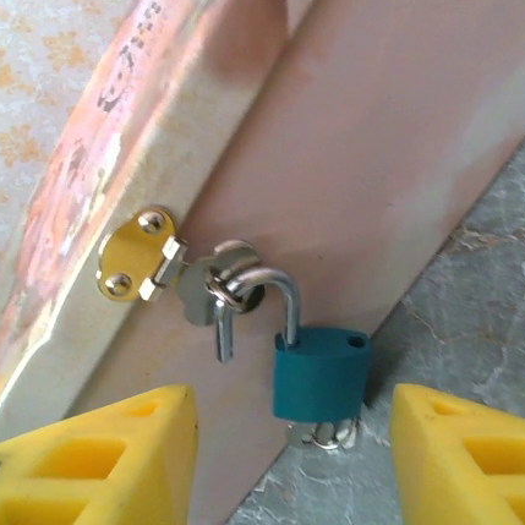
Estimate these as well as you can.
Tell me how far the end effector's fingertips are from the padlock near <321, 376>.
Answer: Around 2.3 centimetres to the padlock near <321, 376>.
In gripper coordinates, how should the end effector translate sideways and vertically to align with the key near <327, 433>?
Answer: Move the gripper 1.0 centimetres to the right and 4.1 centimetres down.
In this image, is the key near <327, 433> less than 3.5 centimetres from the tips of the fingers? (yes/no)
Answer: No.
